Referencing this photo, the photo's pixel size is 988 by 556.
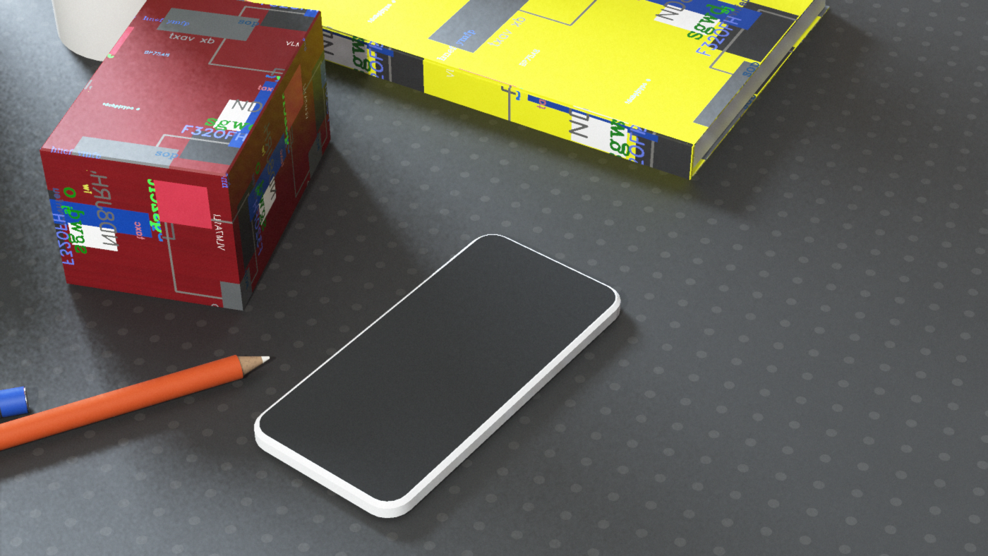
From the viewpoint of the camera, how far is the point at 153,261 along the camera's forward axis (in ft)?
2.41

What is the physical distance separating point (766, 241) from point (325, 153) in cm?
20.5

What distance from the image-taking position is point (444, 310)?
731 millimetres

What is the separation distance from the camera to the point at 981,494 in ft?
2.18

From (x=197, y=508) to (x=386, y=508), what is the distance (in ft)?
0.23

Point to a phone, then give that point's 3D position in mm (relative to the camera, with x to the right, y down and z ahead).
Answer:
[436,375], at (-22, 38, 702)

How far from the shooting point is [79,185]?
2.357ft

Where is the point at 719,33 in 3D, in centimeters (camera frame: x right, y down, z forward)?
(10.8, -11.7, 86.8)

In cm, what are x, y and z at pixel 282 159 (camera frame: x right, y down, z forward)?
(-8.9, -5.0, 76.5)

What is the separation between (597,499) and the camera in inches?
26.11

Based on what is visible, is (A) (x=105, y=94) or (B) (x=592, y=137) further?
(B) (x=592, y=137)

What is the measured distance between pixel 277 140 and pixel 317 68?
2.18 inches

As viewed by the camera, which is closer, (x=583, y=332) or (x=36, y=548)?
(x=36, y=548)

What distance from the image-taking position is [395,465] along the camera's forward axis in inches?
26.18

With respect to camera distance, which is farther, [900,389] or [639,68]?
[639,68]

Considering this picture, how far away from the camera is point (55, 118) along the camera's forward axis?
848 mm

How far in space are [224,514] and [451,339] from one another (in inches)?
4.64

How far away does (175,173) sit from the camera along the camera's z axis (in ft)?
2.31
